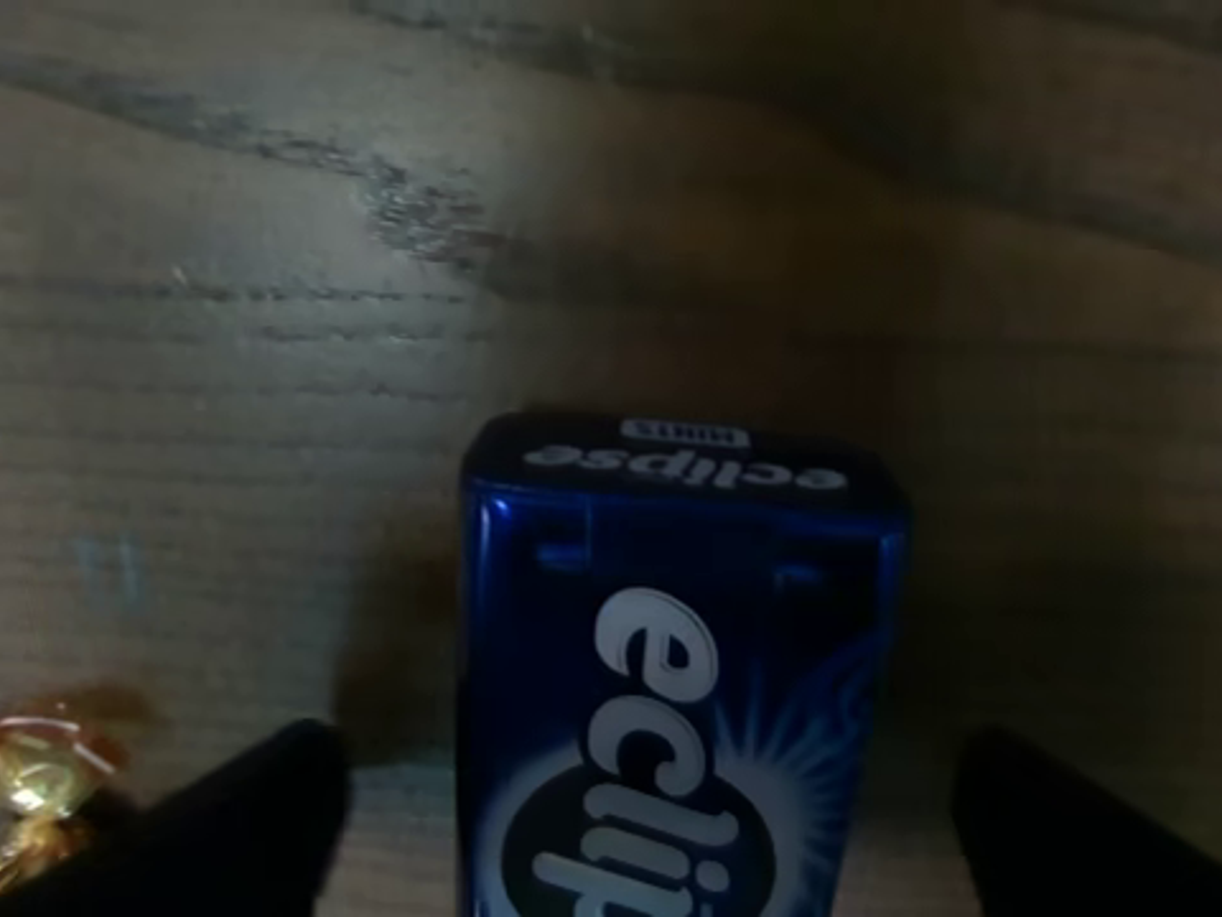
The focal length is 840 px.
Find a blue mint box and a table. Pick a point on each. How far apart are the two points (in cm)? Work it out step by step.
Blue mint box: pixel (675, 635), depth ≈ 7.2 cm
Table: pixel (161, 304), depth ≈ 8.8 cm
Offset across the image ≈ 6.3 cm
Depth offset = 8.8 − 7.2 = 1.6 cm
Total distance = √(offset across the image² + depth offset²) = √(6.3² + 1.6²) = 6.5 cm
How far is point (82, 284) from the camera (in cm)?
8.8
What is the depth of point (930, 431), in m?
0.09
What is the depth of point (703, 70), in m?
0.08
